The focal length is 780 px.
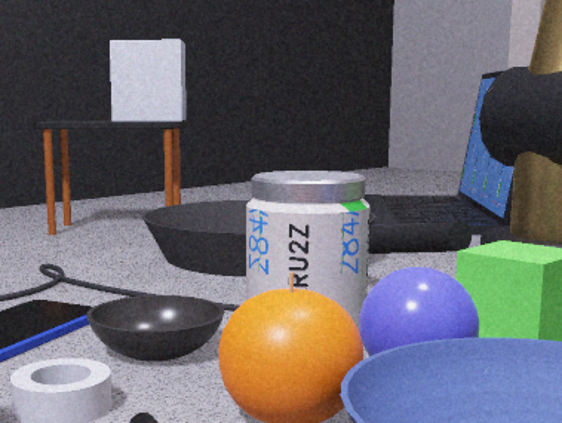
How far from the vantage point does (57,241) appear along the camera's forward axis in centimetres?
89.5

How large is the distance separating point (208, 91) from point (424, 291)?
109.9cm

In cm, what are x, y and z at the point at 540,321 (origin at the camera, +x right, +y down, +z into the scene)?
(16.3, 6.9, 50.2)

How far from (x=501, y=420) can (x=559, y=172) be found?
37.9cm

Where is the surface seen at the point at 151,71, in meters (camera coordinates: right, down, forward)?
(-0.153, -0.165, 0.917)

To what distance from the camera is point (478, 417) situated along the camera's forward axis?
0.384m

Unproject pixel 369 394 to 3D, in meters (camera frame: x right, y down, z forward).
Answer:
(0.041, 0.085, 0.360)

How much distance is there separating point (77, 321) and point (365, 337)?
21.7 cm

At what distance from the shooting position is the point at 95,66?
1.276 m

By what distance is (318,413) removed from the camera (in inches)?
14.39

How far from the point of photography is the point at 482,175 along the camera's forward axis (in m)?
1.102

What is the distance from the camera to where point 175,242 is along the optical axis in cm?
72.7

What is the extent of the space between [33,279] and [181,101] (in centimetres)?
31.8

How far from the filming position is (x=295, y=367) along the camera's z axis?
1.163 feet

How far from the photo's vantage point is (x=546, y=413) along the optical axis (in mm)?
388

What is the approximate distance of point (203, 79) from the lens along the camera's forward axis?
4.783 feet
